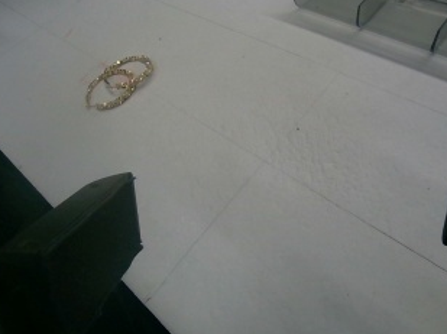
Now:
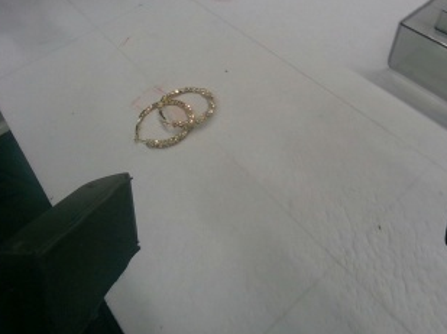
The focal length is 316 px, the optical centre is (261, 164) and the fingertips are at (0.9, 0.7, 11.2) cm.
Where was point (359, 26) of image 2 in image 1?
out of view
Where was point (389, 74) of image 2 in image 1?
[300, 13]
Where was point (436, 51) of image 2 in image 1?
out of view
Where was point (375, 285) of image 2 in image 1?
[297, 172]
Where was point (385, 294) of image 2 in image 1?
[306, 176]
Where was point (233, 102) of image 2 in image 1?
[169, 61]
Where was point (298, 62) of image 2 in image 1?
[221, 19]
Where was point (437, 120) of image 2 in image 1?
[341, 40]
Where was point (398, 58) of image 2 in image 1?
out of view
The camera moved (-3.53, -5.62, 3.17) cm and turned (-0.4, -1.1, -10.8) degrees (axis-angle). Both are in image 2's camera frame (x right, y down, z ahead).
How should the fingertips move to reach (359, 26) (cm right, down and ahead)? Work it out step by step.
In image 1: out of view, so can't triangulate
Estimated depth ≈ 27.5 cm
Right of the camera = (x - centre x) × depth / focal length = (359 - 261) × 27.5 / 316 = 8.5 cm
Down from the camera = (y - centre y) × depth / focal length = (26 - 164) × 27.5 / 316 = -12.0 cm
From the fingertips = (right, down, depth) - fingertips = (8.5, -12.0, 27.5) - (0.9, 0.7, 11.2) = (7.6, -12.7, 16.3) cm
Would closing now pinch that exact spot? no
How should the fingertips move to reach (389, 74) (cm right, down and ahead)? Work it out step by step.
In image 1: (300, 13)
Lens distortion: small
Without the rotation = (300, 13) rotated by (0.4, 1.1, 10.8) degrees = (334, 20)
Disparity in x = 334 - 389 = -55 px
Pixels from centre = 334 - 261 = 73 px
Depth = (focal length × move right - pixels from centre × move ahead) / disparity = (316 × (-3.53) - 73 × 3.17) / (-55) = (-1115.48 - 231.41) / (-55) = -1346.89 / (-55) = 24.5 cm
Right of the camera = (x - centre x) × depth / focal length = (389 - 261) × 24.5 / 316 = 9.9 cm
Down from the camera = (y - centre y) × depth / focal length = (74 - 164) × 24.5 / 316 = -7.0 cm
From the fingertips = (right, down, depth) - fingertips = (9.9, -7.0, 24.5) - (0.9, 0.7, 11.2) = (9.0, -7.7, 13.3) cm
Would closing now pinch that exact spot? no
